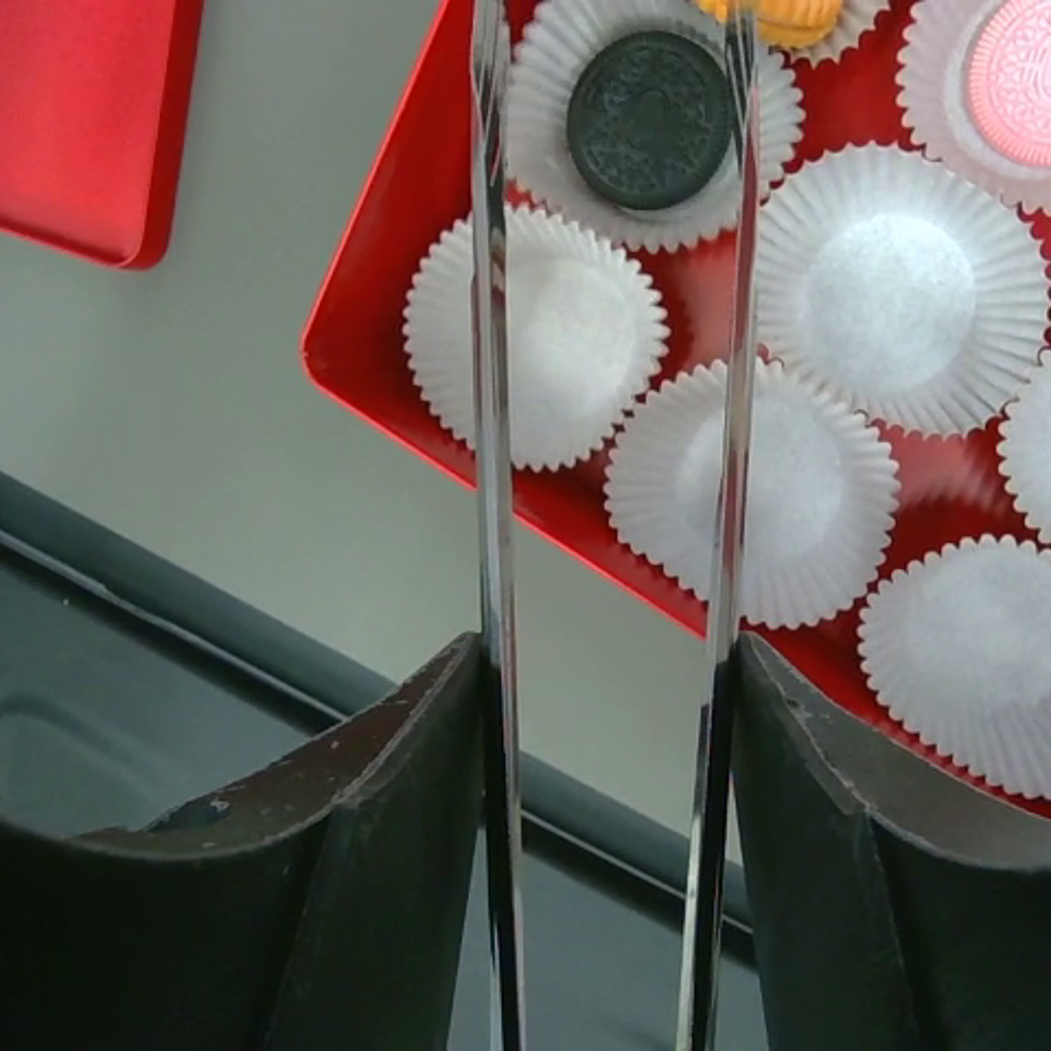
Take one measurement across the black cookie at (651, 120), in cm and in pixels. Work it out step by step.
True span ≈ 4.5 cm
Endpoints: (568, 120), (730, 120)
Span in pixels = 730 − 568 = 162 px
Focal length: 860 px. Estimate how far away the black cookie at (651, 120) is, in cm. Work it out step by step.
Depth = focal length × true span / span in pixels = 860 × 4.5 / 162 = 23.9 cm
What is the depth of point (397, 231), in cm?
22.9
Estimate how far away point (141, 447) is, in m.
0.32
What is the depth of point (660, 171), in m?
0.24
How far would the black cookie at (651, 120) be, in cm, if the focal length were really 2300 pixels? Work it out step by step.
Depth = focal length × true span / span in pixels = 2300 × 4.5 / 162 = 63.9 cm
